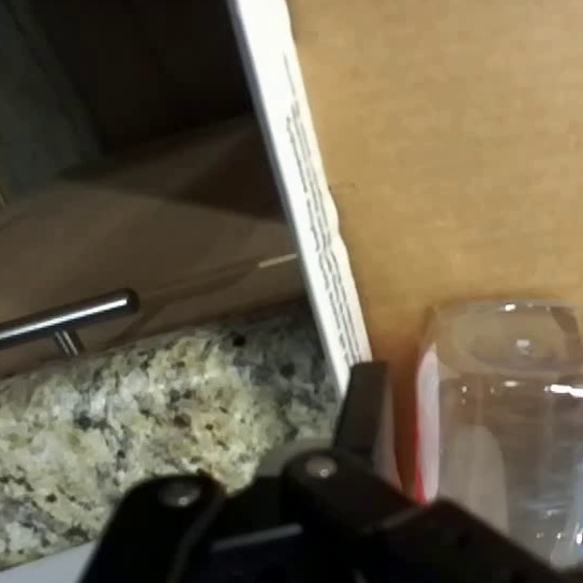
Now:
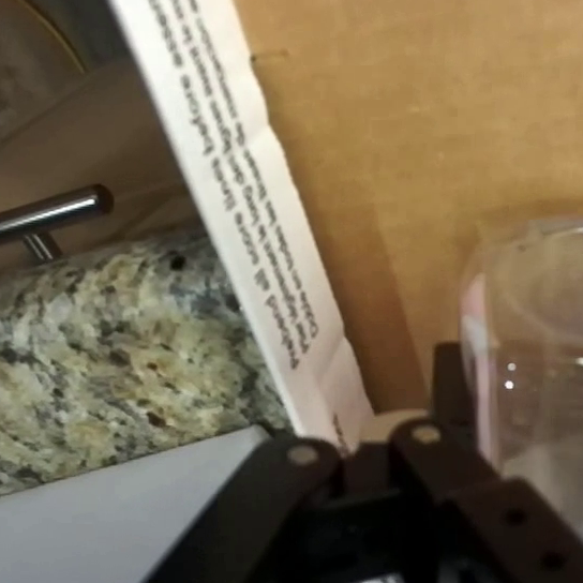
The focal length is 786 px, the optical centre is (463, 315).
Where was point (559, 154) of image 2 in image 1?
[541, 254]
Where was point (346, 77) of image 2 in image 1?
[395, 201]
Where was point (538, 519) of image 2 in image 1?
on the gripper
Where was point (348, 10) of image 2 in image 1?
[401, 156]
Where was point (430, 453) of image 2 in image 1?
on the gripper
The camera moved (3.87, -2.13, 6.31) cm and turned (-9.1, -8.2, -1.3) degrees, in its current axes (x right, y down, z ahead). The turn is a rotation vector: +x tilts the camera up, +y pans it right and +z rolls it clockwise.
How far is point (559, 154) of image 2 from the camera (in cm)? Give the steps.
Match in image 1: (541, 254)
Lens distortion: small
Without the rotation = (541, 254) rotated by (9.1, 8.2, 1.3) degrees = (664, 126)
Parallax in x = 664 - 559 = 105 px
Pixels from centre = 664 - 463 = 201 px
Depth = (focal length · move right - pixels from centre · move ahead) / parallax = (786 · 3.87 - 201 · 6.31) / 105 = (3041.82 - 1268.31) / 105 = 1773.51 / 105 = 16.9 cm
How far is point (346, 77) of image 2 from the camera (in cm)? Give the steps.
Match in image 1: (395, 201)
Lens distortion: small
Without the rotation = (395, 201) rotated by (9.1, 8.2, 1.3) degrees = (512, 69)
Parallax in x = 512 - 346 = 166 px
Pixels from centre = 512 - 463 = 49 px
Depth = (focal length · move right - pixels from centre · move ahead) / parallax = (786 · 3.87 - 49 · 6.31) / 166 = (3041.82 - 309.19) / 166 = 2732.63 / 166 = 16.5 cm
